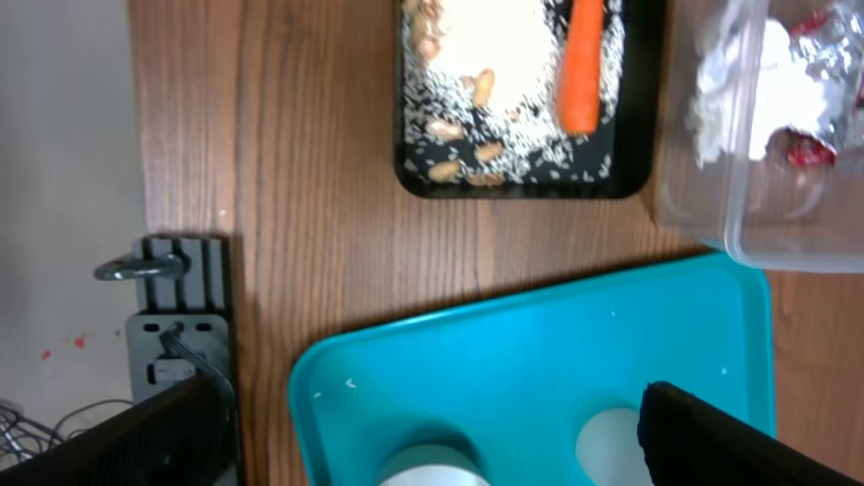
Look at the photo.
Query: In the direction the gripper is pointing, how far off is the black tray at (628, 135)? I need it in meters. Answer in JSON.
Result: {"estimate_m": 0.268}
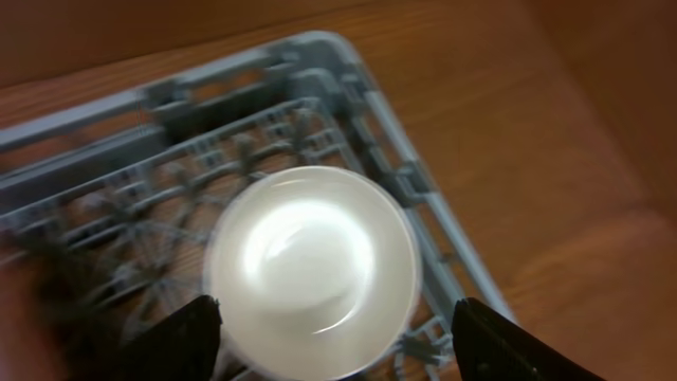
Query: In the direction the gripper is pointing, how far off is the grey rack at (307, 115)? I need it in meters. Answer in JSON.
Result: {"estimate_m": 0.282}
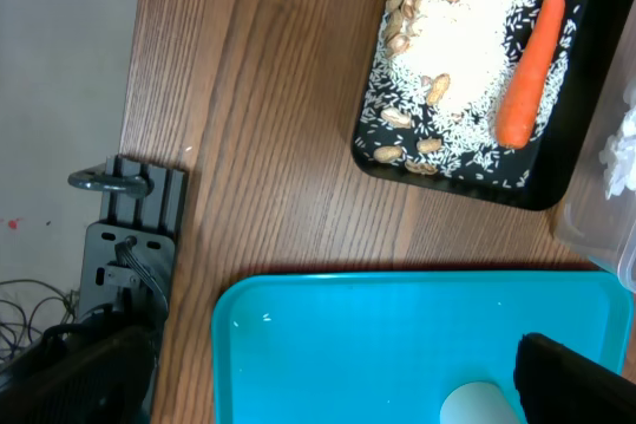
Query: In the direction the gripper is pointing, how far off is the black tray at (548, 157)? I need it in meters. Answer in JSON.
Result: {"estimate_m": 0.255}
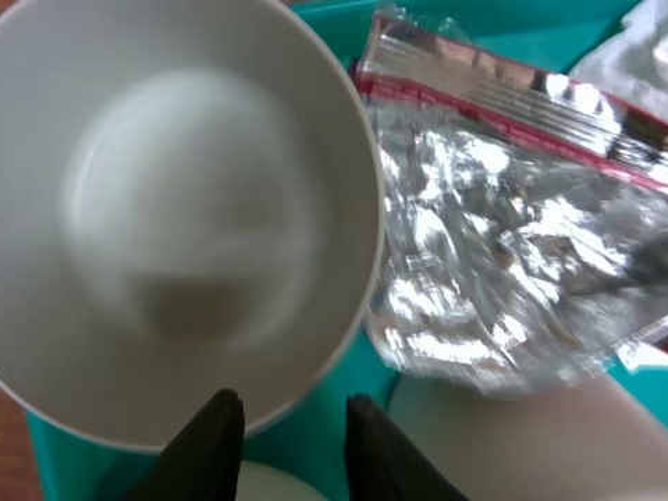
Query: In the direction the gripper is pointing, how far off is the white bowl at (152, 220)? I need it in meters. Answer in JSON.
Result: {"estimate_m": 0.076}
